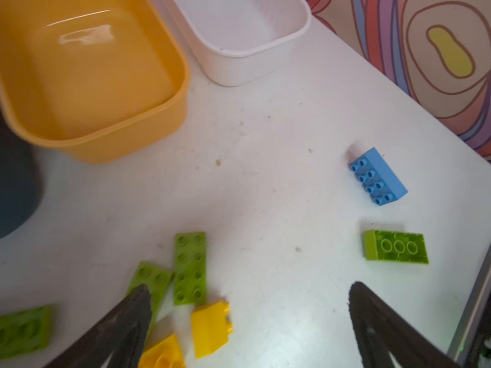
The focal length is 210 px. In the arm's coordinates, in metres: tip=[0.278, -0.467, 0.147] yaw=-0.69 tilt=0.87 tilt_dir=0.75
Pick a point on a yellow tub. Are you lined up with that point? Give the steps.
Yellow tub: pixel (86, 63)
Spot straight below the gripper: (225, 285)
Gap right in the image ≈ -0.193 m
Gap up in the image ≈ 0.253 m
Image right, in the arm's axes = (cos(yaw), sin(yaw)) = (cos(-0.69), sin(-0.69)) = (0.771, -0.637)
Image up, in the arm's axes = (-sin(yaw), cos(yaw)) = (0.637, 0.771)
Move = gap right × image right + gap up × image up = -0.193 × (0.771, -0.637) + 0.253 × (0.637, 0.771) = (0.012, 0.318) m
New position = tip + move = (0.278, -0.467) + (0.012, 0.318) = (0.290, -0.149) m
Length of the move = √(0.012² + 0.318²) = 0.318 m
Lined up (within 0.02 m)? 0.318 ≥ 0.02, so no
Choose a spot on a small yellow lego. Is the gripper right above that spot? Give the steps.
Small yellow lego: pixel (211, 326)
Spot straight below the gripper: (225, 285)
Gap right in the image ≈ -0.013 m
Gap up in the image ≈ -0.029 m
Image right, in the arm's axes = (cos(yaw), sin(yaw)) = (cos(-0.69), sin(-0.69)) = (0.771, -0.637)
Image up, in the arm's axes = (-sin(yaw), cos(yaw)) = (0.637, 0.771)
Move = gap right × image right + gap up × image up = -0.013 × (0.771, -0.637) + (-0.029) × (0.637, 0.771) = (-0.028, -0.014) m
New position = tip + move = (0.278, -0.467) + (-0.028, -0.014) = (0.250, -0.481) m
Length of the move = √((-0.028)² + (-0.014)²) = 0.031 m
Lined up (within 0.02 m)? 0.031 ≥ 0.02, so no
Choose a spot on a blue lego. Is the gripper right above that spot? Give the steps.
Blue lego: pixel (373, 173)
Spot straight below the gripper: (225, 285)
Gap right in the image ≈ 0.174 m
Gap up in the image ≈ 0.115 m
Image right, in the arm's axes = (cos(yaw), sin(yaw)) = (cos(-0.69), sin(-0.69)) = (0.771, -0.637)
Image up, in the arm's axes = (-sin(yaw), cos(yaw)) = (0.637, 0.771)
Move = gap right × image right + gap up × image up = 0.174 × (0.771, -0.637) + 0.115 × (0.637, 0.771) = (0.207, -0.022) m
New position = tip + move = (0.278, -0.467) + (0.207, -0.022) = (0.485, -0.489) m
Length of the move = √(0.207² + (-0.022)²) = 0.208 m
Lined up (within 0.02 m)? 0.208 ≥ 0.02, so no
